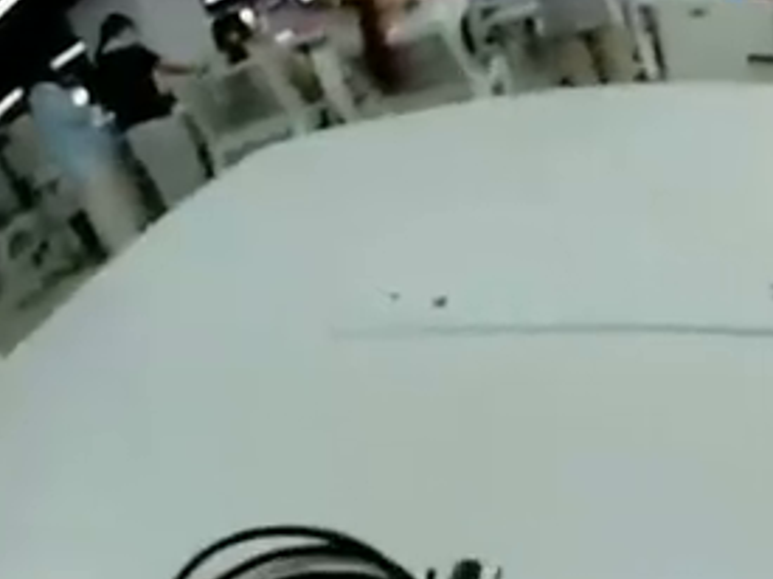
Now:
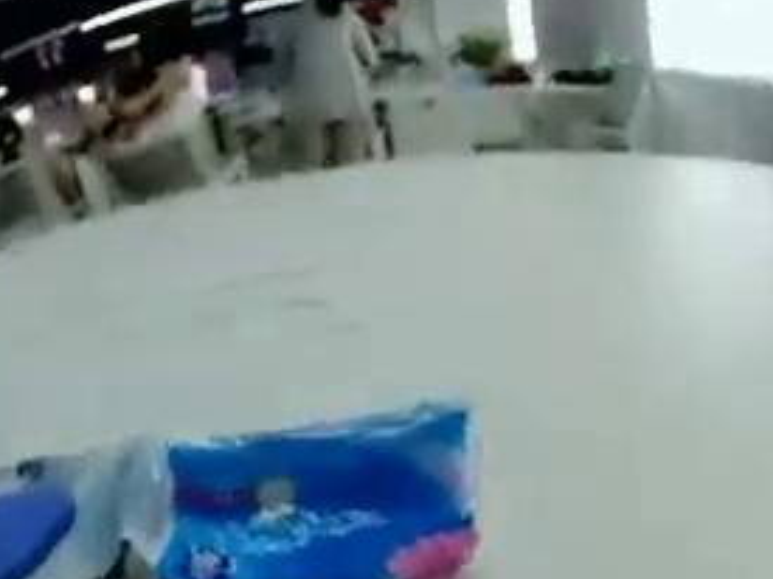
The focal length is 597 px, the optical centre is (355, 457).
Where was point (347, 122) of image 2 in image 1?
[601, 30]
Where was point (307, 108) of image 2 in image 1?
[557, 12]
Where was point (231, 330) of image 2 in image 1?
[705, 370]
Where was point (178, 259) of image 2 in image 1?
[531, 197]
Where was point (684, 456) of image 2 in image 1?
out of view
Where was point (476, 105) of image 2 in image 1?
[748, 17]
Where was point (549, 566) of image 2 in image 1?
out of view
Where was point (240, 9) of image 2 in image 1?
out of view
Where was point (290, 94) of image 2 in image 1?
out of view
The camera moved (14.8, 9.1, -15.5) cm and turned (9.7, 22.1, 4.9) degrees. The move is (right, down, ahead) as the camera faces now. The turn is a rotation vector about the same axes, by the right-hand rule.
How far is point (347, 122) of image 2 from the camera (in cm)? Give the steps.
Match in image 1: (601, 30)
Lens distortion: too large to triangulate
Depth by eye ≈ 242.5 cm
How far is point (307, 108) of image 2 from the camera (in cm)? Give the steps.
Match in image 1: (557, 12)
Lens distortion: too large to triangulate
Depth by eye ≈ 233.5 cm
